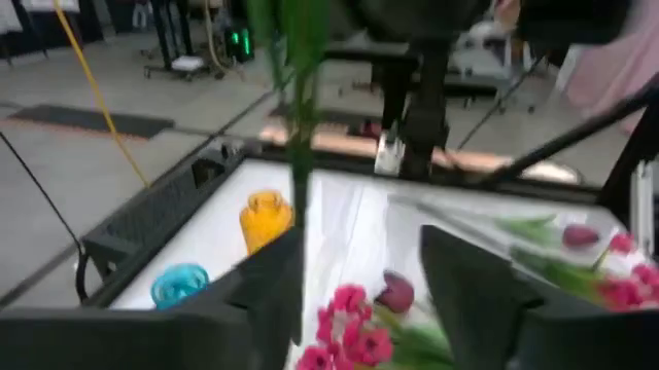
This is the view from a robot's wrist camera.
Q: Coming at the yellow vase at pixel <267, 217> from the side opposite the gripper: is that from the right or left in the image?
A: left
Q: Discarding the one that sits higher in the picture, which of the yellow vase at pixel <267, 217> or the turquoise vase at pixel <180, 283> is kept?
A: the turquoise vase
